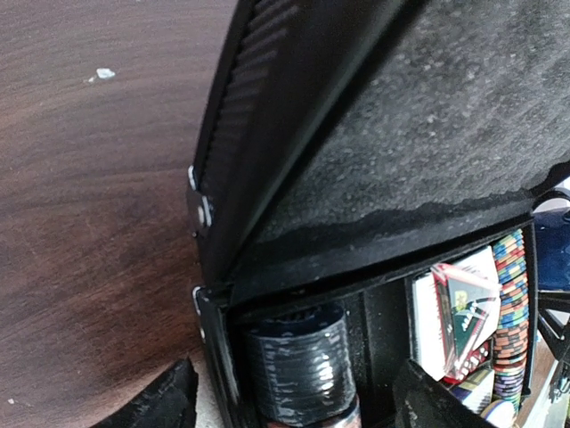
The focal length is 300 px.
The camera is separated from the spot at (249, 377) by 9.1cm.
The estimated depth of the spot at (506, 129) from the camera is 8.5cm.
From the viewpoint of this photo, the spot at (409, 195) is 10.5cm away.
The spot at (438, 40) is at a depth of 4.0cm.
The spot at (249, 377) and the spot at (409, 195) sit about 8.6cm from each other.
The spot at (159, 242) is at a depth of 10.8cm.
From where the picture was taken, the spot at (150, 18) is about 11.0cm away.
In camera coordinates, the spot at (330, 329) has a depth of 9.1cm.
